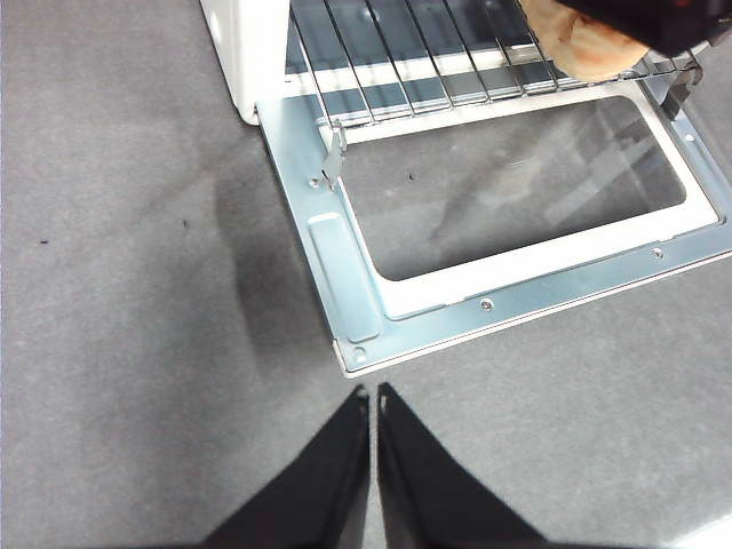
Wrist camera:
Question: From the hand camera, give the bread @ <586, 48>'s vertical offset from the gripper centerline. A rough figure will do.
Answer: 9 centimeters up

Question: So how far away from us is the bread @ <586, 48> in this picture? A rough figure will do.
Answer: 27 centimeters

Question: Where's the bread @ <586, 48> relative to the claw, left or right?
Answer: right

